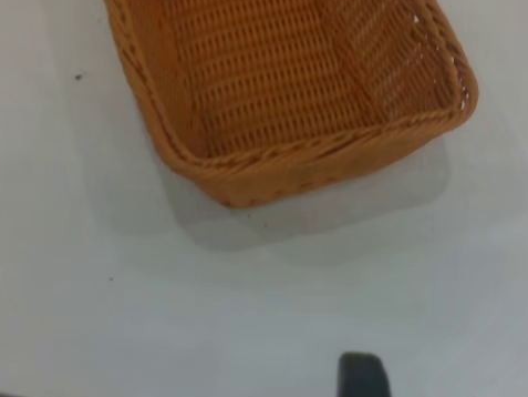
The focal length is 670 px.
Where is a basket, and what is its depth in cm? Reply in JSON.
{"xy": [283, 78], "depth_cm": 52.2}
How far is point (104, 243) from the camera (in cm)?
46.5
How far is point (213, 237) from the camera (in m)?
0.470
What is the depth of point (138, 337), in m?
0.436
